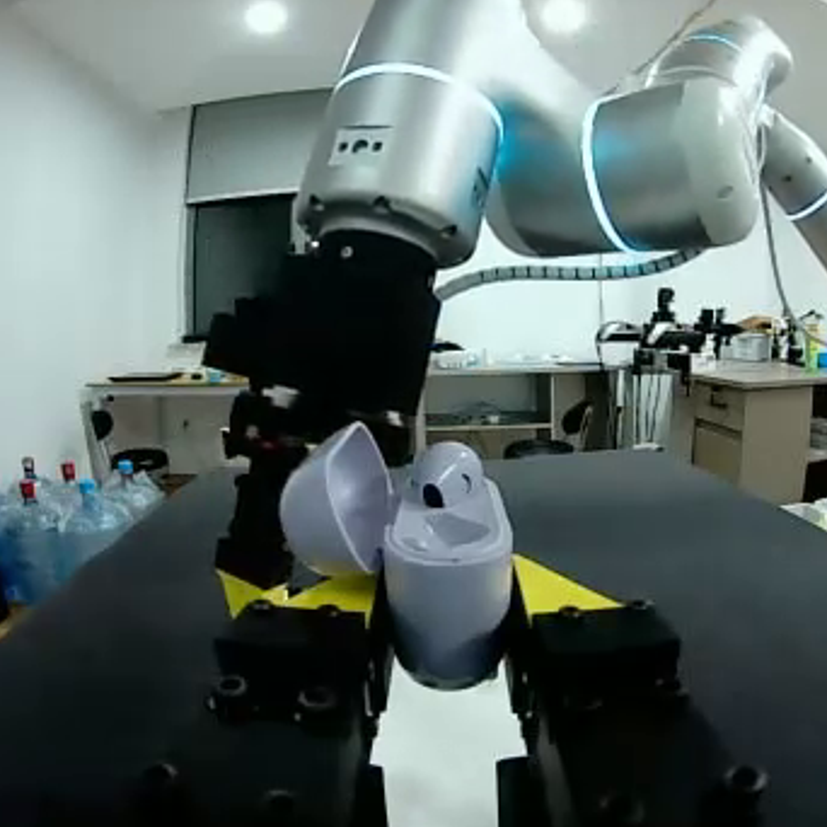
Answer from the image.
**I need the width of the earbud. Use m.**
0.016 metres

